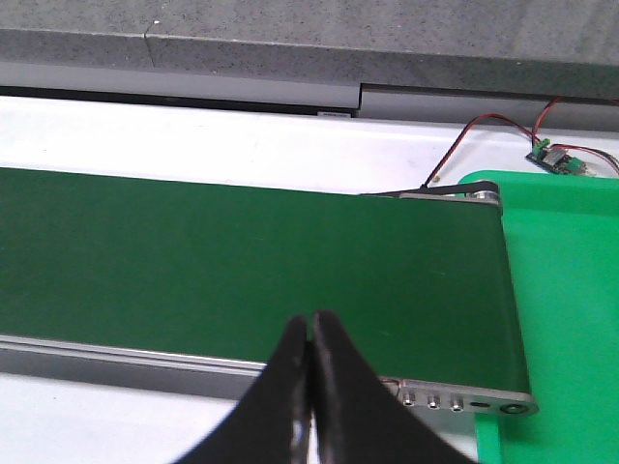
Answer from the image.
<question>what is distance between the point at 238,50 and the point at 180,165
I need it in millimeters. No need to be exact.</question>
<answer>About 133 mm.</answer>
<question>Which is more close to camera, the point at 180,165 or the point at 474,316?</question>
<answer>The point at 474,316, I think.</answer>
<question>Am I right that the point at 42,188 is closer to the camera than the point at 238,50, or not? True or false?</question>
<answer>True</answer>
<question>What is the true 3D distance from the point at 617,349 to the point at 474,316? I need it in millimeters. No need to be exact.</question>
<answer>I get 138 mm.</answer>
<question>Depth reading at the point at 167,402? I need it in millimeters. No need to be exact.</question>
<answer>Close to 346 mm.</answer>
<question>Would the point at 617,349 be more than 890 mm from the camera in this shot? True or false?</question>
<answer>False</answer>
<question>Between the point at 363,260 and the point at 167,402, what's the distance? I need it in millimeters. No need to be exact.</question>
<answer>Looks like 174 mm.</answer>
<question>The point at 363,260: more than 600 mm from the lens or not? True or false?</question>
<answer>False</answer>
